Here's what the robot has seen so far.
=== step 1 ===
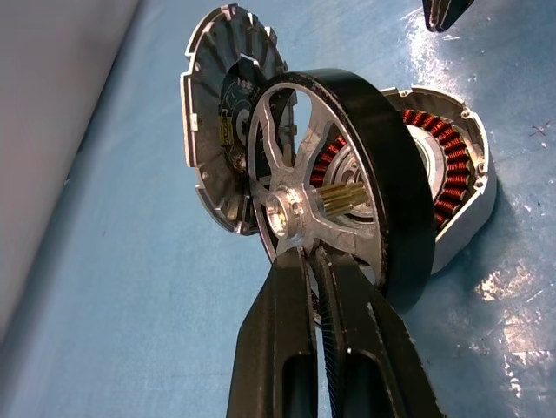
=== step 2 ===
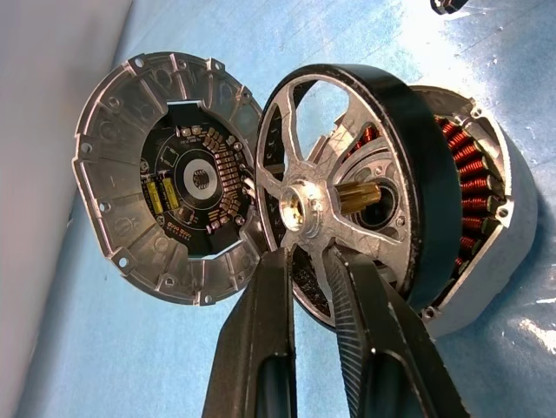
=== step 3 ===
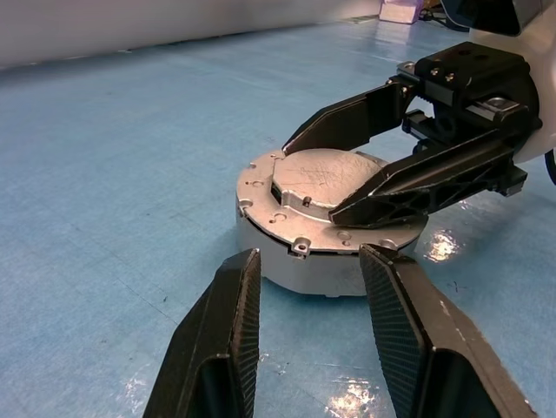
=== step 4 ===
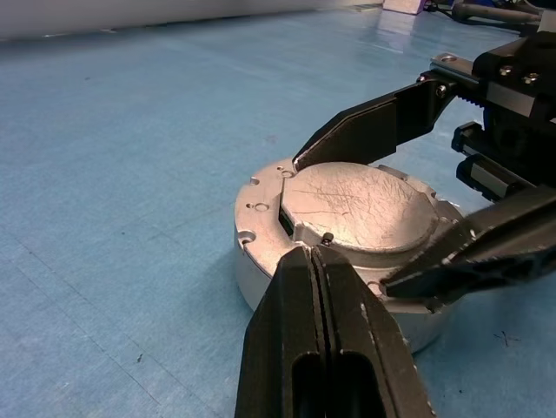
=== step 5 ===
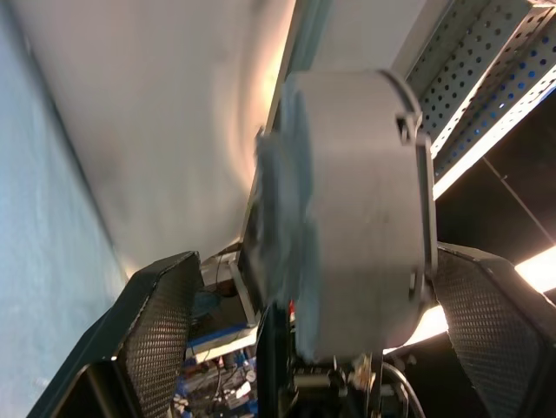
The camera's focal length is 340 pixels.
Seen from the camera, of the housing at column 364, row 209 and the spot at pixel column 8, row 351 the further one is the spot at pixel column 8, row 351.
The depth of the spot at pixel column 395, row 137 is 8.4 centimeters.
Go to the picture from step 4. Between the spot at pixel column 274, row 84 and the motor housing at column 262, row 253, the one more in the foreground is the motor housing at column 262, row 253.
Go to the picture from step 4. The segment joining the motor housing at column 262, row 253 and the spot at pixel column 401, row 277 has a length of 4.3 centimeters.
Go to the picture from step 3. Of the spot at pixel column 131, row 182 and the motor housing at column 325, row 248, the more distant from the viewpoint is the spot at pixel column 131, row 182.
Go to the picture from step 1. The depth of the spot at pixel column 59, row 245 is 41.7 centimeters.
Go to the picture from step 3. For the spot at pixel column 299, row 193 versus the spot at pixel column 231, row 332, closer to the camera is the spot at pixel column 231, row 332.
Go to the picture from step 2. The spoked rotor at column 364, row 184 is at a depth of 11.3 centimeters.
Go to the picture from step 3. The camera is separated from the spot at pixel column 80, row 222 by 20.0 centimeters.
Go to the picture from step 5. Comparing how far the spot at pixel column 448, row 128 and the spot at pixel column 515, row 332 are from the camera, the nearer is the spot at pixel column 515, row 332.
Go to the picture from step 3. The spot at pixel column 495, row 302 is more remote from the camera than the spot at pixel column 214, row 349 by 11.0 centimeters.
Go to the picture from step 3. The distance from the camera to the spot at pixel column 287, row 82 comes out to 43.2 centimeters.
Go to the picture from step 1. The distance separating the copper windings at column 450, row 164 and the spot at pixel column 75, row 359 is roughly 34.0 centimeters.
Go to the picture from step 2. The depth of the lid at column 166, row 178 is 13.7 centimeters.
